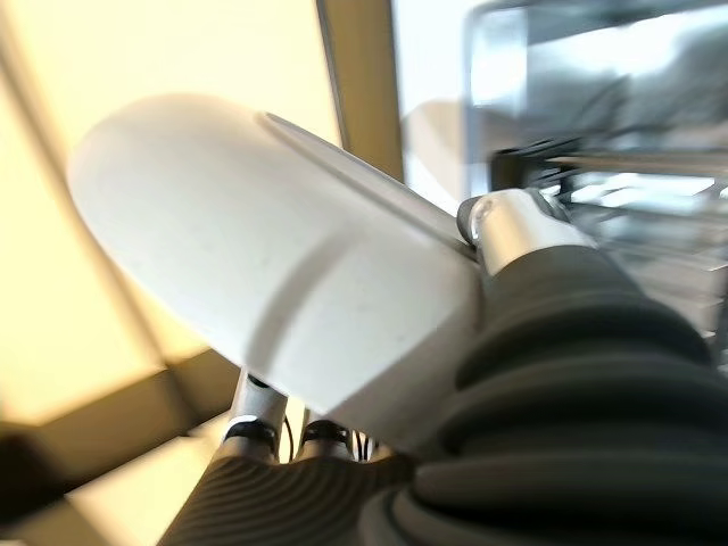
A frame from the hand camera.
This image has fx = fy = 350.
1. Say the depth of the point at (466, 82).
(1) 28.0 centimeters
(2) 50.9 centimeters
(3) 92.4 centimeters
1
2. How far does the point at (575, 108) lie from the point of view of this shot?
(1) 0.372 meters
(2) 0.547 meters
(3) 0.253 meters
3
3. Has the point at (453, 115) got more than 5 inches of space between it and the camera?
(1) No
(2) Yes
2
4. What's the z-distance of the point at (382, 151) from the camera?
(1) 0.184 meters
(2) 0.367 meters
2
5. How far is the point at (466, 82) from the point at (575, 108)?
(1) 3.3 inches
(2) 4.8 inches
1
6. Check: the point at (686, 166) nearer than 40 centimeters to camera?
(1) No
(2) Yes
2
